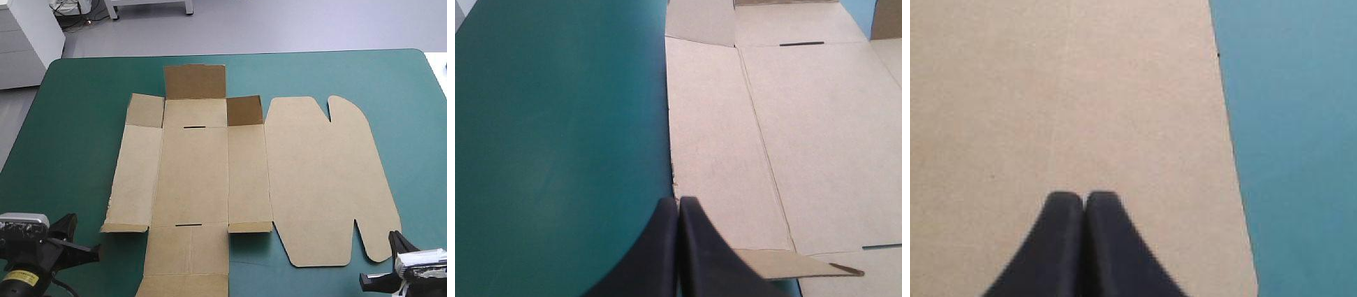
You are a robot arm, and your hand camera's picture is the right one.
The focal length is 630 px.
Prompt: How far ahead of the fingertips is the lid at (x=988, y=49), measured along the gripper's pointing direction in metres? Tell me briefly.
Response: Looks like 0.272 m.

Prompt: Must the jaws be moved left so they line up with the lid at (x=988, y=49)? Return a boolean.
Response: True

